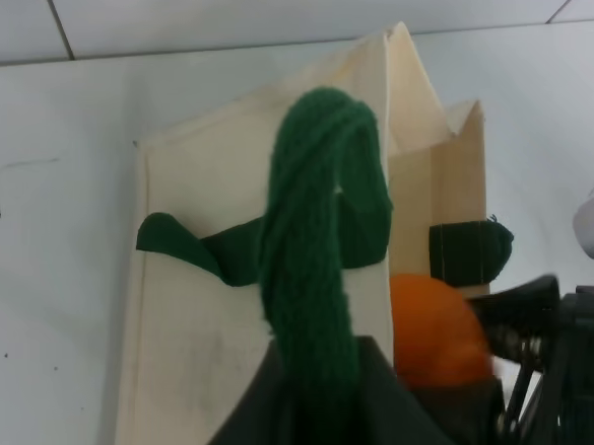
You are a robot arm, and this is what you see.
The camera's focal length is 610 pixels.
estimated depth of point (556, 217) ... 0.504 m
depth to point (112, 390) ... 0.426 m
est. distance point (555, 175) to point (84, 423) ... 0.409 m
true distance point (200, 388) to point (112, 390) ... 0.062 m
viewer distance to point (77, 181) ... 0.455 m
depth reading for point (200, 388) ... 0.417 m
measured depth of point (555, 175) ... 0.512 m
